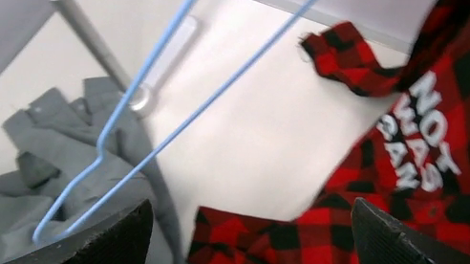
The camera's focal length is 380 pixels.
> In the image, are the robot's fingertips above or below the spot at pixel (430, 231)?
Above
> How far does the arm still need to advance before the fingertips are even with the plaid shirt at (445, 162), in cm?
Approx. 13.7 cm
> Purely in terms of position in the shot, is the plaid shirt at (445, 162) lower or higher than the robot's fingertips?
Higher
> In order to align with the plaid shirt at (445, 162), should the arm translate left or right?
Right
